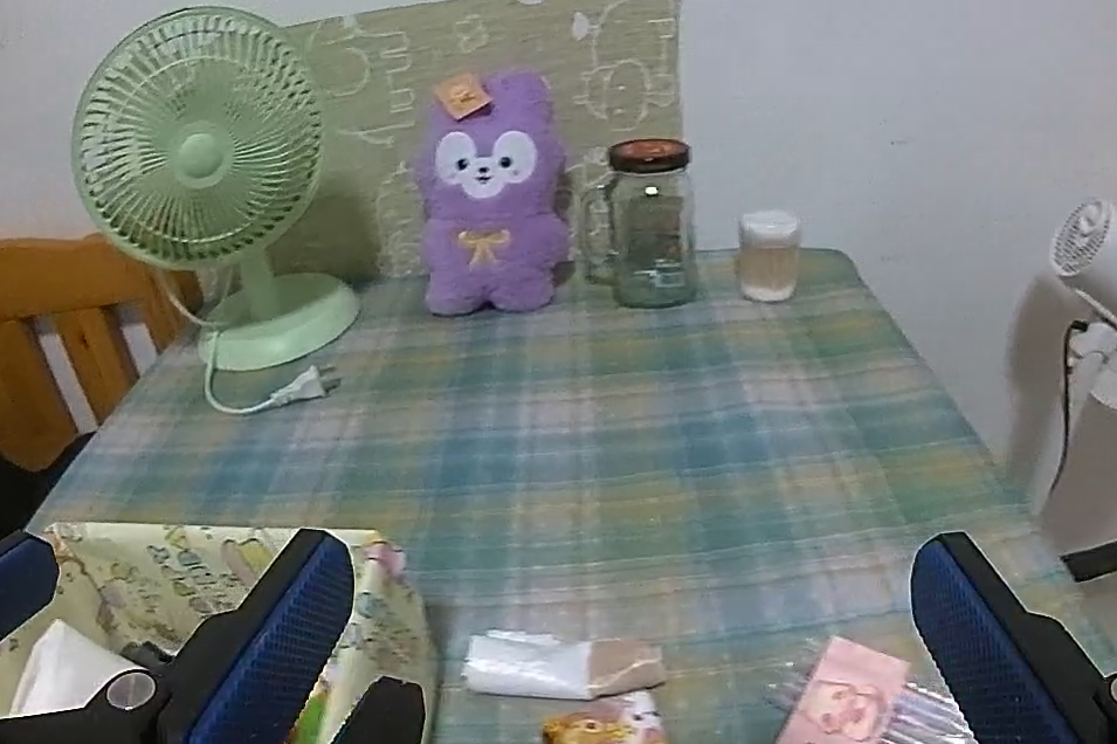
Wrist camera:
> If this photo were flipped left-to-right, would the green desk fan appear to the right or left of the purple plush toy?
Right
> Were the purple plush toy and the green desk fan swapped, would the camera then see the purple plush toy to the left or right of the green desk fan?
Left
